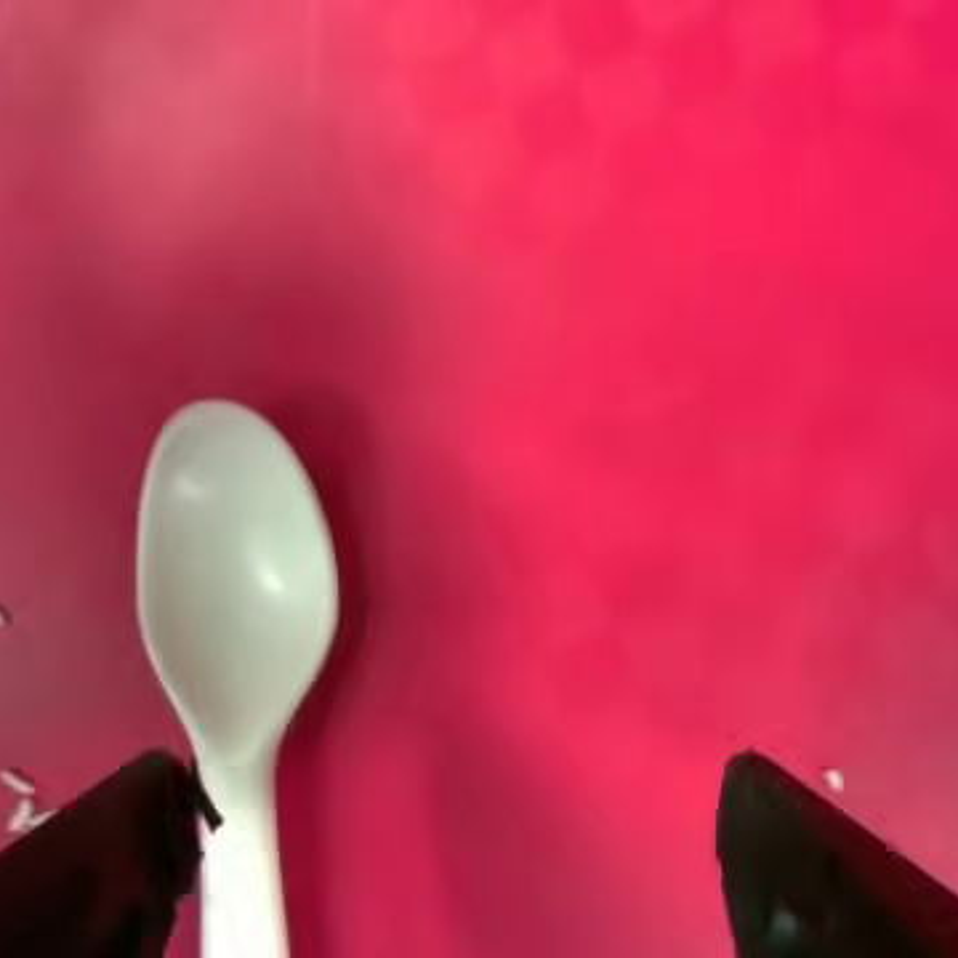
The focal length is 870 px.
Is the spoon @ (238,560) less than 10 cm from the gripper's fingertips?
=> Yes.
